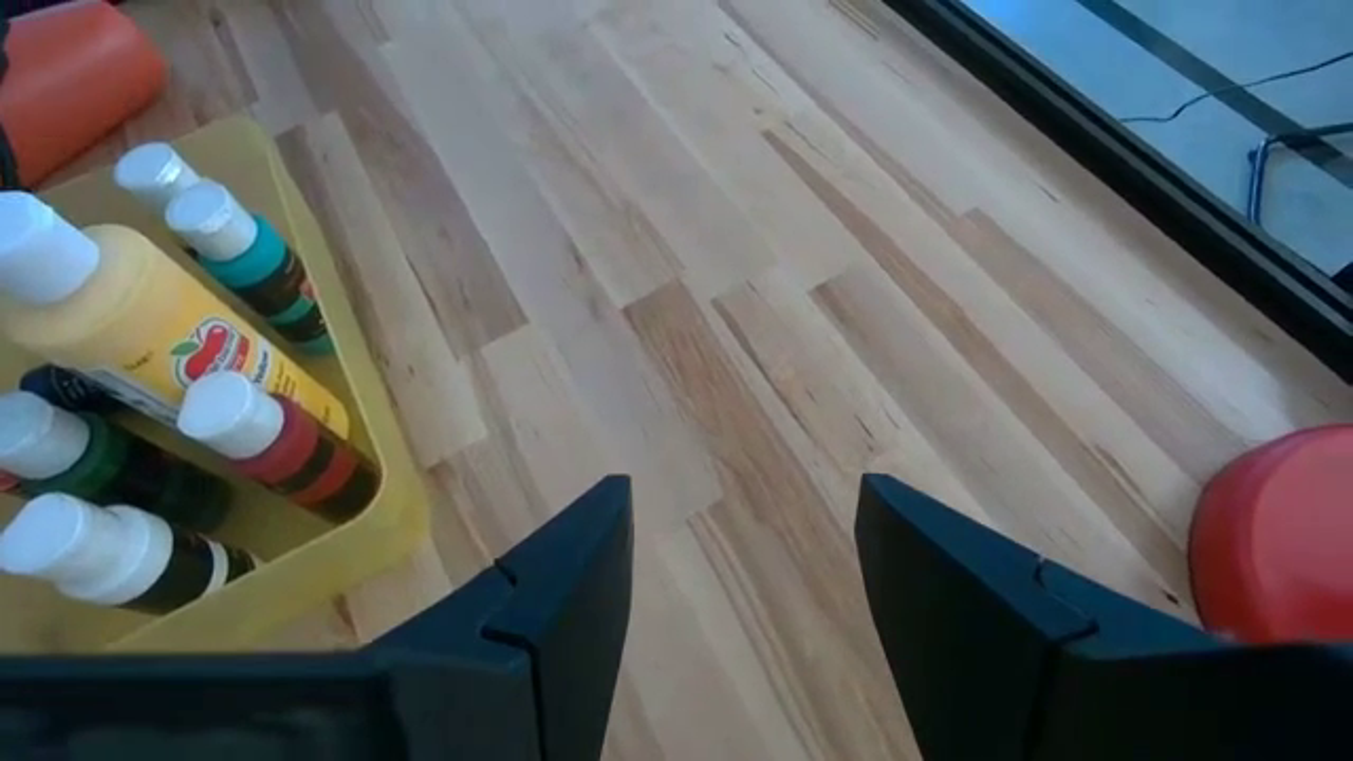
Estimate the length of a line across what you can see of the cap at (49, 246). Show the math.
True size ≈ 2.9 cm
Endpoints: (49, 208), (49, 303)
Apparent size = 303 - 208 = 95 px
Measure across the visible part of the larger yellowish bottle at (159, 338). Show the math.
True size ≈ 4.9 cm
Endpoints: (126, 401), (193, 278)
Apparent size = sqrt((193 - 126)^2 + (401 - 278)^2) = 140 px
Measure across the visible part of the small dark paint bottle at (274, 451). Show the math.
True size ≈ 2.9 cm
Endpoints: (257, 478), (302, 411)
Apparent size = sqrt((302 - 257)^2 + (478 - 411)^2) = 81 px
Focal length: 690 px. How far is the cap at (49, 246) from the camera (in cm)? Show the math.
Depth = focal length * true size / apparent size = 690 * 2.9 / 95 = 21.1 cm
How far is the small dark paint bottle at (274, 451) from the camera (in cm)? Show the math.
Depth = focal length * true size / apparent size = 690 * 2.9 / 81 = 24.7 cm
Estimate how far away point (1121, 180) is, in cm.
37.8
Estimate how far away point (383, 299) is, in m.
0.38
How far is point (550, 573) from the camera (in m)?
0.07
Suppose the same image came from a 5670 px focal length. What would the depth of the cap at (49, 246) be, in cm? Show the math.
Depth = focal length * true size / apparent size = 5670 * 2.9 / 95 = 173.1 cm
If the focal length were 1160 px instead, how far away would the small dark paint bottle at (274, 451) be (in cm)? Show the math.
Depth = focal length * true size / apparent size = 1160 * 2.9 / 81 = 41.5 cm
